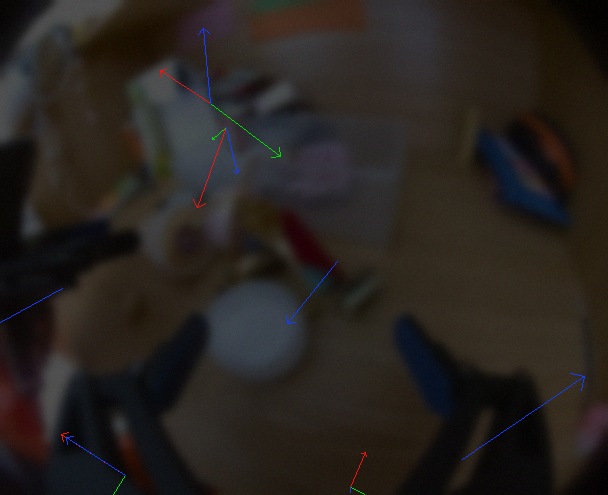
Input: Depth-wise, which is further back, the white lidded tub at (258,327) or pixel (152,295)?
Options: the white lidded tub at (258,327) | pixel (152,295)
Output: pixel (152,295)
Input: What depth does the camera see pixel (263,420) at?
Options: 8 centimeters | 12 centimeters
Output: 12 centimeters
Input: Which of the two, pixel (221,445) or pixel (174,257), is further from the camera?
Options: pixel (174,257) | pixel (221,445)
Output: pixel (174,257)
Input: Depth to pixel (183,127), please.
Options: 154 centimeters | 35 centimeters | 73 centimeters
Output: 35 centimeters
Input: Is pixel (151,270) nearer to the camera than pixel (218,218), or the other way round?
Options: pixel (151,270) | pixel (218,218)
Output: pixel (218,218)
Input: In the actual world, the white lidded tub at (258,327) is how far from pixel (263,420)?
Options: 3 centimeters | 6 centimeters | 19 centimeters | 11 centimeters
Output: 6 centimeters
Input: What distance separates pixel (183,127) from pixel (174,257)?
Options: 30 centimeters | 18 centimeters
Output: 30 centimeters
